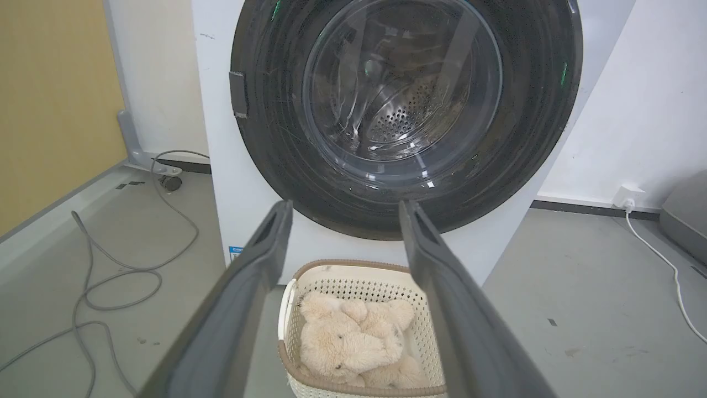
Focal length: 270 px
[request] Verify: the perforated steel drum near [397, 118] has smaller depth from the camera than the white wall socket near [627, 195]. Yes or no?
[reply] yes
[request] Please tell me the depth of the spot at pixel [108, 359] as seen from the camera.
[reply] ~49.3 cm
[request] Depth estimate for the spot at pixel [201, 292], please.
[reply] ~64.5 cm
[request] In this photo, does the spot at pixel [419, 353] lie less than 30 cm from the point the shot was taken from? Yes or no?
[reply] no
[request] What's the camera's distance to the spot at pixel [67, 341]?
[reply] ~50.8 cm
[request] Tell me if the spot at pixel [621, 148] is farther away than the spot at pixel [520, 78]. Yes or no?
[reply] yes
